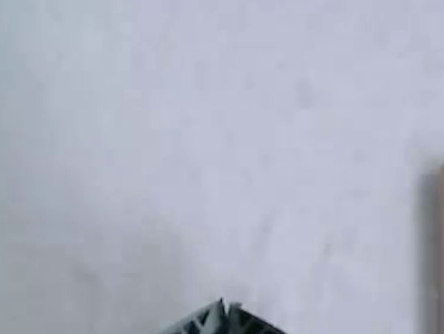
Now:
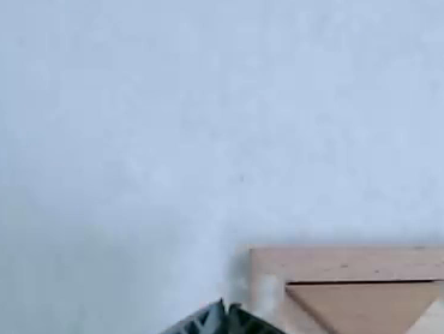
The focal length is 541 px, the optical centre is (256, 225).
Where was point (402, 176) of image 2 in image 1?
out of view
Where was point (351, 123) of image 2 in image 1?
out of view
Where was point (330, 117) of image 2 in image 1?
out of view
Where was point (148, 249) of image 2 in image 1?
[336, 165]
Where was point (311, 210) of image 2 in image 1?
out of view
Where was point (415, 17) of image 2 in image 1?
out of view
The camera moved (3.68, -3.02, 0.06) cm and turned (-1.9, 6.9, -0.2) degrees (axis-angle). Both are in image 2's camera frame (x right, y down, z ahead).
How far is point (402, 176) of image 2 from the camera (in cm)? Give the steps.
In image 1: out of view, so can't triangulate
Depth ≈ 17.3 cm
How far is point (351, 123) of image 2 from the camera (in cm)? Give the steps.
In image 1: out of view, so can't triangulate
Depth ≈ 17.4 cm
